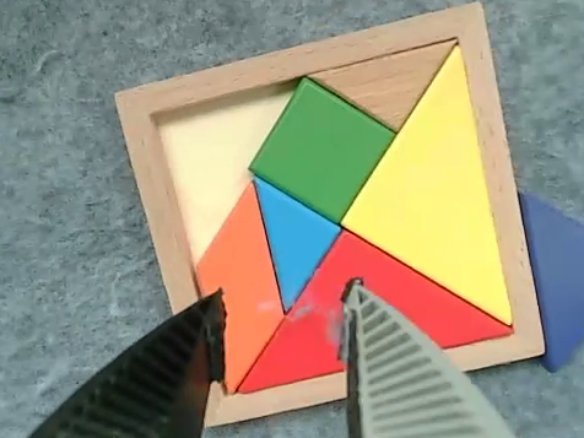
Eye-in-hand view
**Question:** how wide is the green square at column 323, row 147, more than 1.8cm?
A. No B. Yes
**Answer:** B

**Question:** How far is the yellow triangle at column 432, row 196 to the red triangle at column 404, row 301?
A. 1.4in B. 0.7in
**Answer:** A

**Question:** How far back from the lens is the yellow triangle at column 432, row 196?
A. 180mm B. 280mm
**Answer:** A

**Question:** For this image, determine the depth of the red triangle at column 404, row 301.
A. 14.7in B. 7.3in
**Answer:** B

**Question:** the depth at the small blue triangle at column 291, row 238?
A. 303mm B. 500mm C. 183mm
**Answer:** C

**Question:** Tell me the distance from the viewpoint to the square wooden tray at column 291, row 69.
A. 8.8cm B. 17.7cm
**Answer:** B

